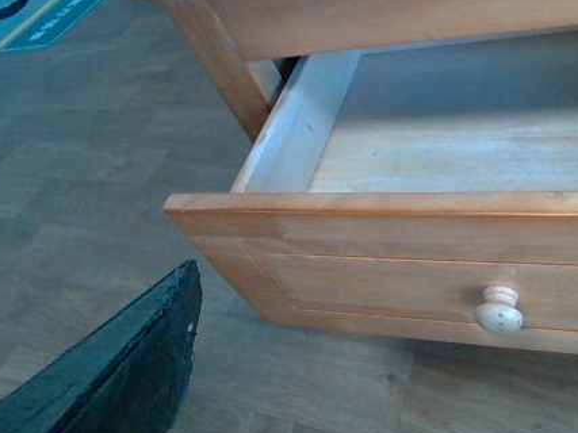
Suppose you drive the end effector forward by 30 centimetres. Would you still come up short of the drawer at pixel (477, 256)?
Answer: No.
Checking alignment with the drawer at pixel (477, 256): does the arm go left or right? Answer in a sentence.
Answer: Compared with the jaws, the drawer at pixel (477, 256) is off to the right.
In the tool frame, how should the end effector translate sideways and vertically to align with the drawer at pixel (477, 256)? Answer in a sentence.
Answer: In the end effector's frame, pointing the fingers straight at the drawer at pixel (477, 256) calls for a shift of 4.5 centimetres right and 10.6 centimetres down.
